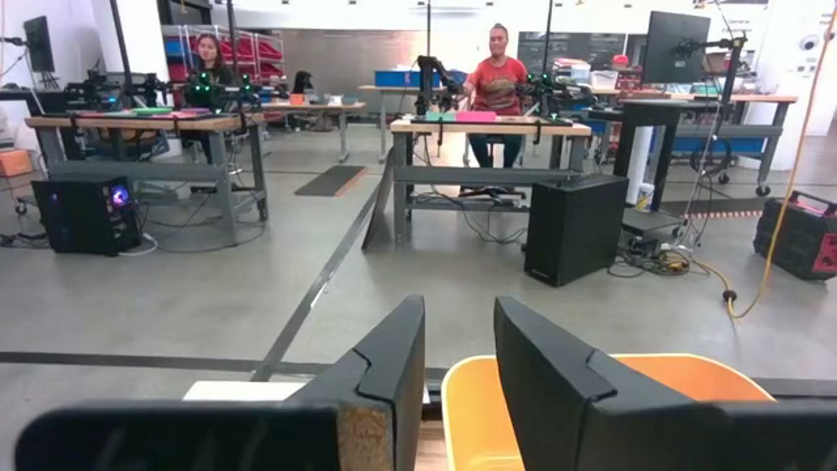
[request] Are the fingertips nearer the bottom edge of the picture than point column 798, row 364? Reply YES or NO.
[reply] NO
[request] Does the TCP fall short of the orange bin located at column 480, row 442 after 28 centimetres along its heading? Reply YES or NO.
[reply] NO
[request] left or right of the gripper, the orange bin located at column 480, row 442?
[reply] right
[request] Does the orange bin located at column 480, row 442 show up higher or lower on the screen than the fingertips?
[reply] lower
